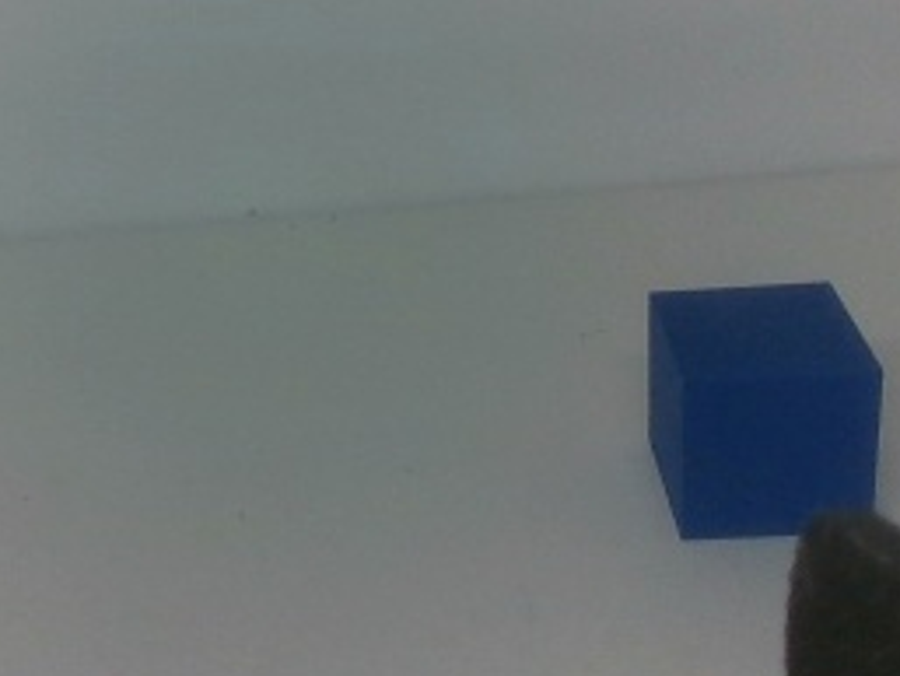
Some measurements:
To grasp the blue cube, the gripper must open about 58 mm.
